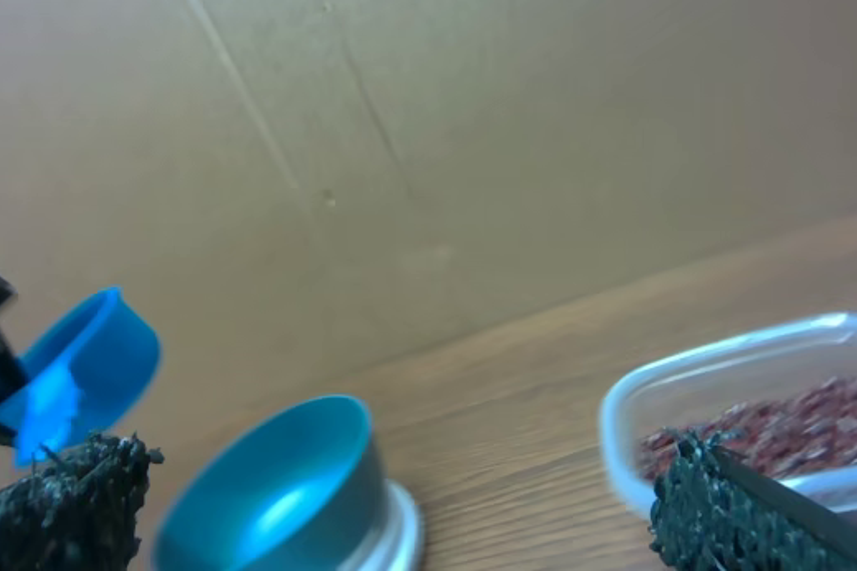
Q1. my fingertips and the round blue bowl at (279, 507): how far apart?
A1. Roughly 38.2 centimeters.

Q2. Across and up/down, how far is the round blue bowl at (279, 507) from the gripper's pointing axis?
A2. 10.6 centimeters to the left; 27.9 centimeters down.

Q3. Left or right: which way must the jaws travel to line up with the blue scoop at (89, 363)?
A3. Left.

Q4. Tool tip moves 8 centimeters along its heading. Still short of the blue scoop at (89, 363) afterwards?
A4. Yep.

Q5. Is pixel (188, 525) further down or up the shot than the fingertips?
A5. Down.

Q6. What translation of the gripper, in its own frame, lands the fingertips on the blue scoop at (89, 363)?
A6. 15.8 centimeters to the left; 7.9 centimeters down; 14.6 centimeters forward.

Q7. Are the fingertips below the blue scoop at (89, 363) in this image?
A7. Yep.

